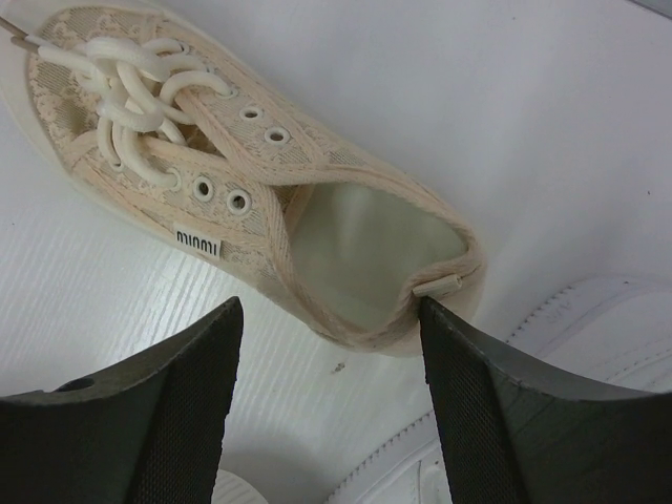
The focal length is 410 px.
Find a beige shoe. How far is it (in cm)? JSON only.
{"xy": [160, 125], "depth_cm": 14.9}
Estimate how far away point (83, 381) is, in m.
0.079
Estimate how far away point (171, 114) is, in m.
0.150
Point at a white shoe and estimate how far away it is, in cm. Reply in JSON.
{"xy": [404, 471], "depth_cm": 18.7}
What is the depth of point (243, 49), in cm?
21.6
